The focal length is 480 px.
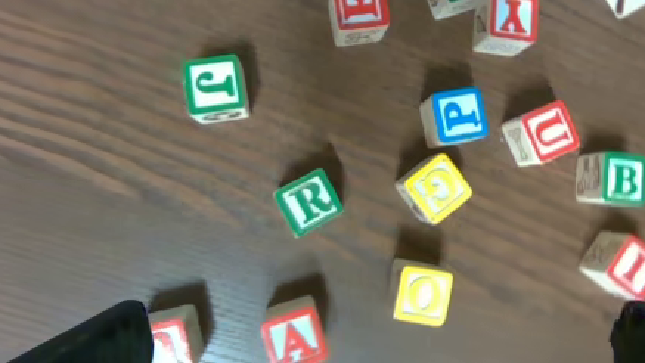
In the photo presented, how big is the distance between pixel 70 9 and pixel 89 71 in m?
0.038

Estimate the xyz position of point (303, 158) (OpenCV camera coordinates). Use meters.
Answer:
(-0.011, -0.014, 0.295)

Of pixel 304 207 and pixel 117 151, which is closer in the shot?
pixel 304 207

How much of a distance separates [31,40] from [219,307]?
0.187 meters

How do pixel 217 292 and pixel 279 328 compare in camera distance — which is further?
pixel 217 292

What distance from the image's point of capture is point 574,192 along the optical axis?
0.301 m

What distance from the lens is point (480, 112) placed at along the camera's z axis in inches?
10.61

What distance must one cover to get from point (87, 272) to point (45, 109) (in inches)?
3.76

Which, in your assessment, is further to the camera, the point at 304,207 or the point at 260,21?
the point at 260,21

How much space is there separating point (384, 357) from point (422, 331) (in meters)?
0.028

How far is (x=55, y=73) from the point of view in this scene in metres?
0.290

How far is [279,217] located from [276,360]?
3.14 inches

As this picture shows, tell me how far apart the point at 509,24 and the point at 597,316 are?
0.651ft

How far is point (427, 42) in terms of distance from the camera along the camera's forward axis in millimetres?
299

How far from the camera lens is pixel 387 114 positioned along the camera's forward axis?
298 mm

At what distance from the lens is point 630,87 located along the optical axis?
0.304 meters

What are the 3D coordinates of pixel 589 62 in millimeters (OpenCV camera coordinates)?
(181, -81, 303)

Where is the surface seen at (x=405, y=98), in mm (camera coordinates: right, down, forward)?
(53, -53, 298)

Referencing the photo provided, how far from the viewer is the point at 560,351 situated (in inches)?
11.79

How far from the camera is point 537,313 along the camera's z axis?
299 mm

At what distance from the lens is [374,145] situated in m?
0.297
